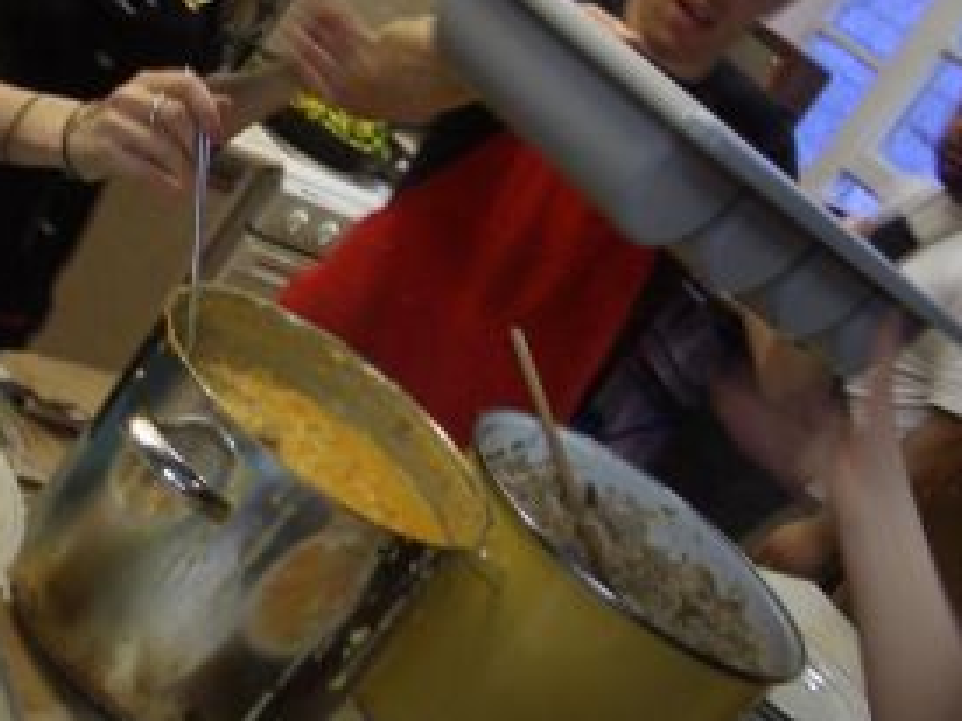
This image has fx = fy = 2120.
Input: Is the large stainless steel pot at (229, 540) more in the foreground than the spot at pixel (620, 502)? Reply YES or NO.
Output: YES
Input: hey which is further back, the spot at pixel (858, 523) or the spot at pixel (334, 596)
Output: the spot at pixel (858, 523)
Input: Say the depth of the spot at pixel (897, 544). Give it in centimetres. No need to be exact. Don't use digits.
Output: one hundred seventy centimetres
